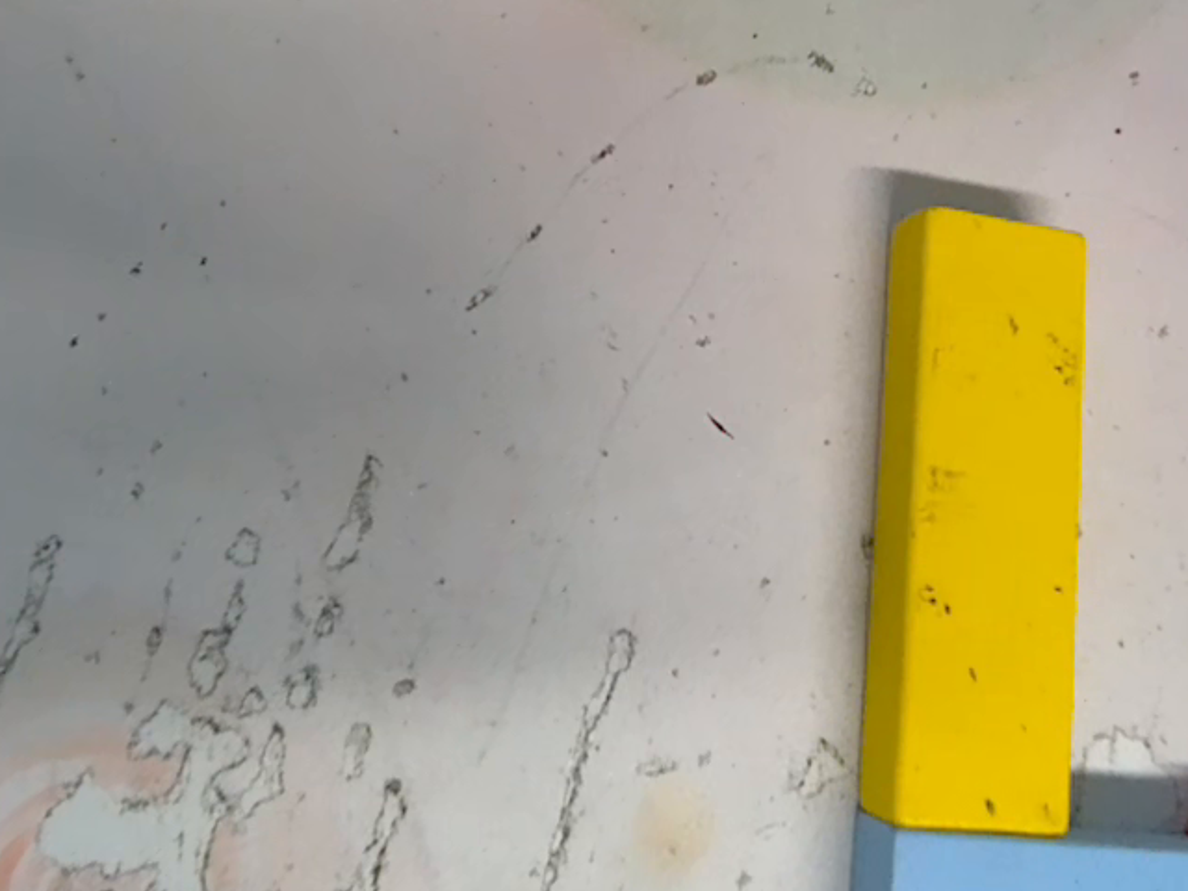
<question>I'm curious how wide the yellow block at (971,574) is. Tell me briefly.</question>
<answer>I'd put it at 3 centimetres.</answer>
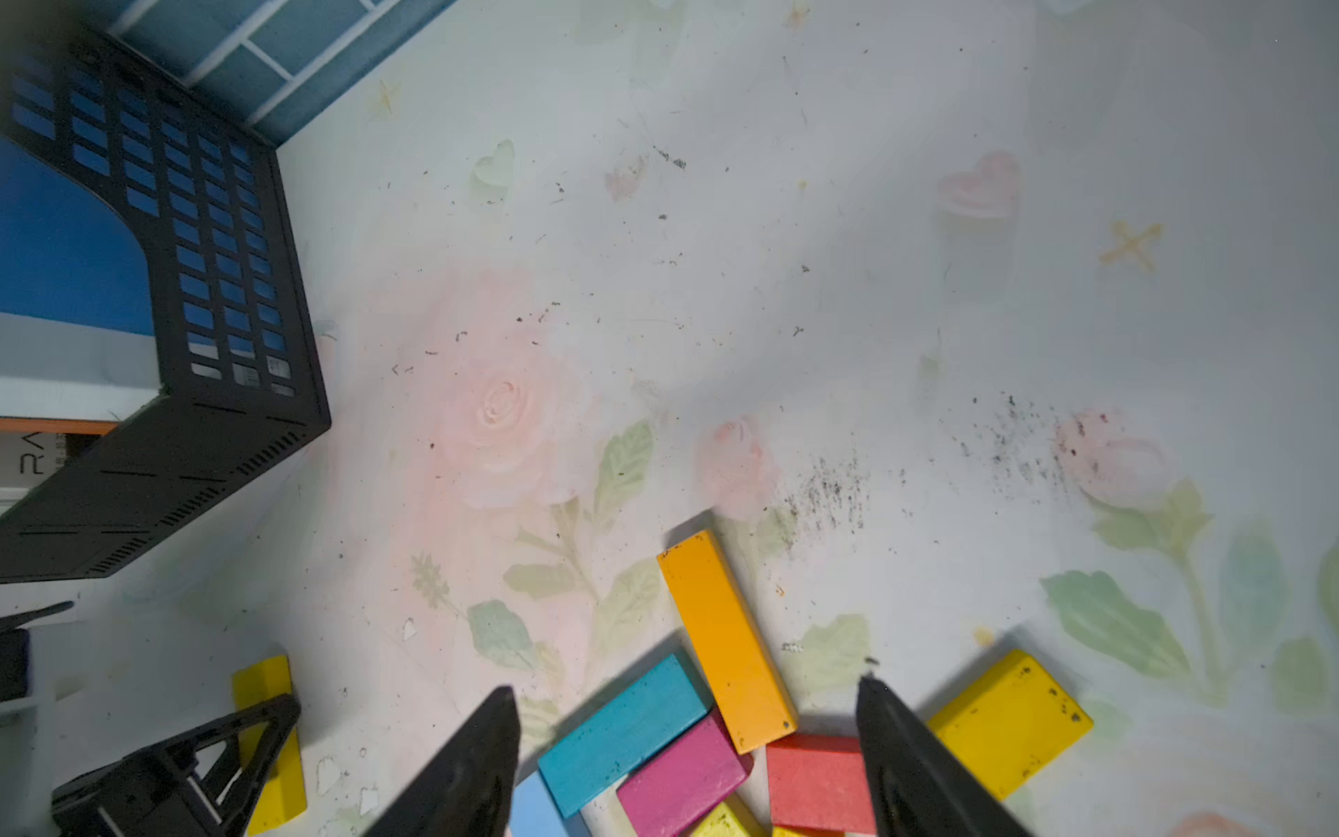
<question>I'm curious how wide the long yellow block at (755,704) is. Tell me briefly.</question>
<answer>I'd put it at 3 centimetres.</answer>
